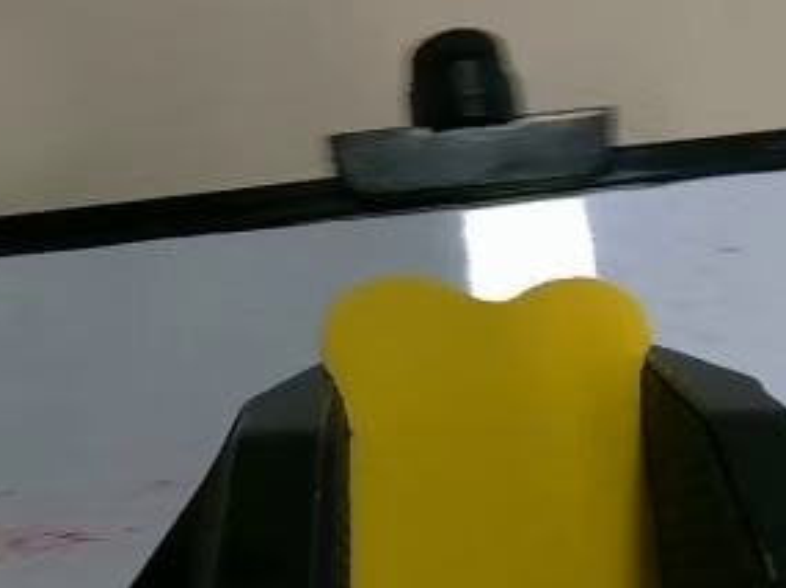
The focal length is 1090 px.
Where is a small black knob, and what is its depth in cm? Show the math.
Location: (461, 84)
Edges: (412, 78), (511, 78)
Apparent size = 511 - 412 = 99 px
Real size ≈ 1.2 cm
Distance = focal length × real size / apparent size = 1090 × 1.2 / 99 = 13.2 cm
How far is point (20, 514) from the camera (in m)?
0.114
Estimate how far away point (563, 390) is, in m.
0.094
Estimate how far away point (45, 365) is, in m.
0.119
